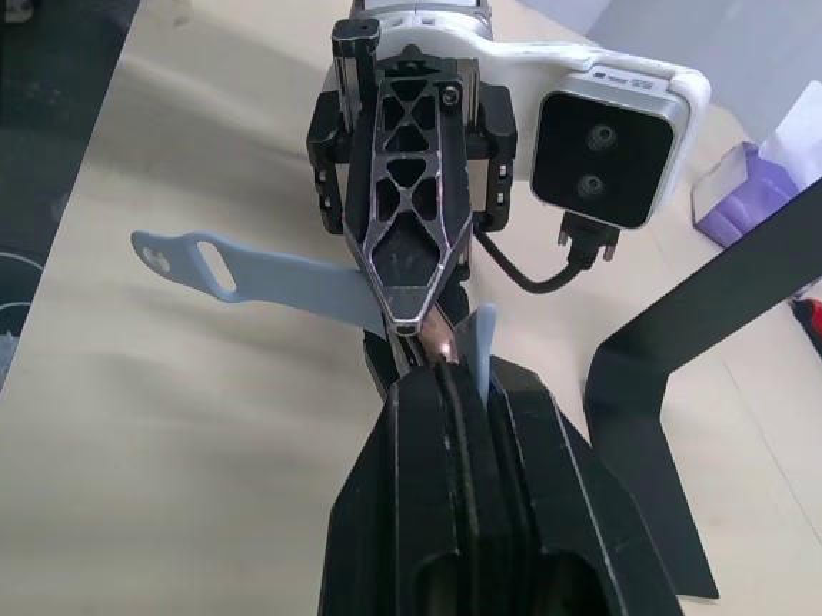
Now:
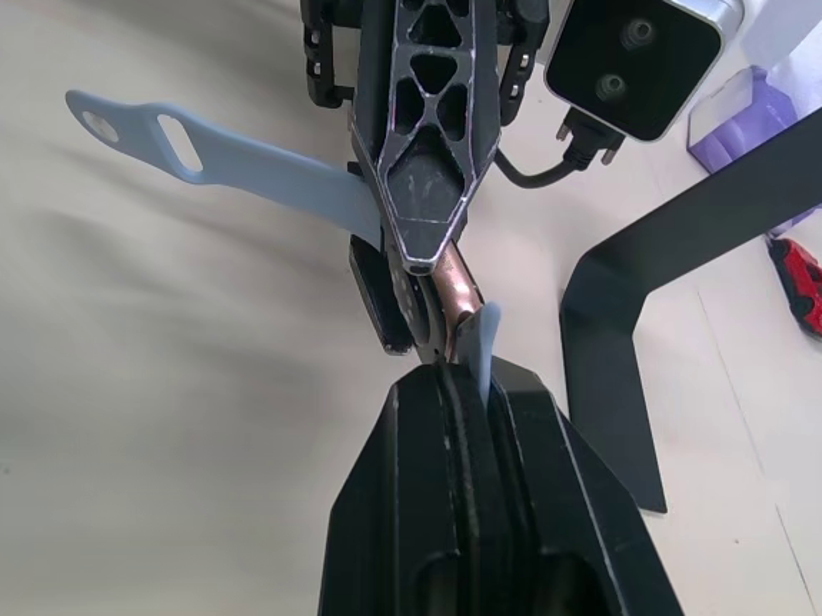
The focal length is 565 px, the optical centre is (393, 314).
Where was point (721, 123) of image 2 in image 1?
[721, 199]
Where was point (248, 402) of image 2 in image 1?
[295, 521]
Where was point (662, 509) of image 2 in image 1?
[713, 595]
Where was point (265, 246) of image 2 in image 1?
[301, 373]
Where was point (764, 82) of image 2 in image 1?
[756, 156]
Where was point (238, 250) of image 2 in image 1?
[278, 380]
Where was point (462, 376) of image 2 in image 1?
on the gripper
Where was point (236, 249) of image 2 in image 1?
[276, 379]
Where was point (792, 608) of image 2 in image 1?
out of view
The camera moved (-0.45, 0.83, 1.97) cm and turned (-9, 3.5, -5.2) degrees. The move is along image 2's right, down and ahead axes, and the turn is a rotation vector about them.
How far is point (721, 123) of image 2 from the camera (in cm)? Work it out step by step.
Match in image 1: (721, 199)
Lens distortion: small
Without the rotation = (721, 199) rotated by (9, -3.5, 5.2) degrees = (702, 138)
Shift in x = 702 - 721 = -19 px
Pixels from centre = 702 - 393 = 309 px
Depth = (focal length × move right - pixels from centre × move ahead) / shift = (565 × (-0.45) - 309 × 1.97) / (-19) = (-254.25 - 608.73) / (-19) = -862.98 / (-19) = 45.4 cm
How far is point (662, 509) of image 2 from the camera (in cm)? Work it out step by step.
Match in image 1: (713, 595)
Lens distortion: too large to triangulate
Depth by eye ≈ 24.2 cm
